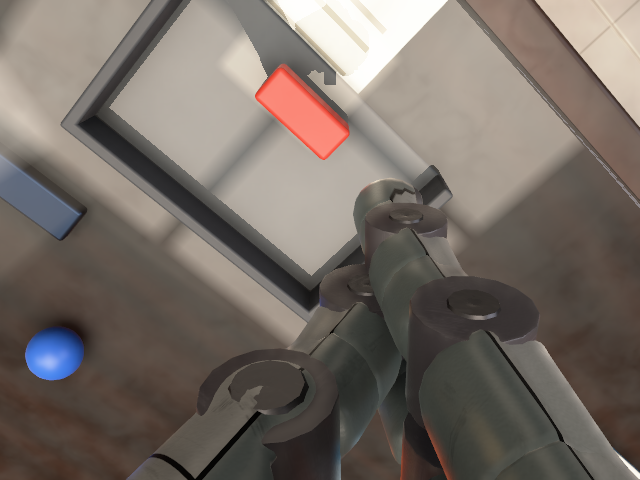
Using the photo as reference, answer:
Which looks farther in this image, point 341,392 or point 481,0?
point 481,0

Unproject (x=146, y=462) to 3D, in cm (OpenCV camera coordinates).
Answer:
(-2.1, 2.7, 6.7)

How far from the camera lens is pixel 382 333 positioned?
0.093 meters

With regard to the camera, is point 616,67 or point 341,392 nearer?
point 341,392

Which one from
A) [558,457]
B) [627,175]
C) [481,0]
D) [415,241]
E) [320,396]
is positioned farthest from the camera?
[627,175]

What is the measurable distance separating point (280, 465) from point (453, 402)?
2.4 centimetres

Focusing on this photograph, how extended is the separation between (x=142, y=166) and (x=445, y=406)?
30.9 cm

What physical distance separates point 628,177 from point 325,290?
337 millimetres

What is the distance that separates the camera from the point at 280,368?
79 mm

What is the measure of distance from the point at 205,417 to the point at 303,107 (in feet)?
0.850

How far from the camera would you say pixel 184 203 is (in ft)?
1.134

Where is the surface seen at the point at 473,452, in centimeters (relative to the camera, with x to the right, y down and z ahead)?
(1.6, 2.2, 5.7)

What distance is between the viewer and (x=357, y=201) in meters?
0.127

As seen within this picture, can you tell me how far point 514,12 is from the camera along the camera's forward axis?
1.059 ft

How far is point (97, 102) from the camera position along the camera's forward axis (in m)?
0.319

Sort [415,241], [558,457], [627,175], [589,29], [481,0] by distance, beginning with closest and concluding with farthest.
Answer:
[558,457]
[415,241]
[481,0]
[627,175]
[589,29]

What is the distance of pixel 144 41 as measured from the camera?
1.006 ft

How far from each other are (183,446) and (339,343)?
1.17 inches

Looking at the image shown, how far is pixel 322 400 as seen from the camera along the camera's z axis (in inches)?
2.92

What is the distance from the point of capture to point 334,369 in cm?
8.2

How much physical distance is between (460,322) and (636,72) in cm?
121.6

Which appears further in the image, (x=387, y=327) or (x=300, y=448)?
(x=387, y=327)

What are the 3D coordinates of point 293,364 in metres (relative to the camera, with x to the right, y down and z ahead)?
(-0.004, 0.019, 0.081)
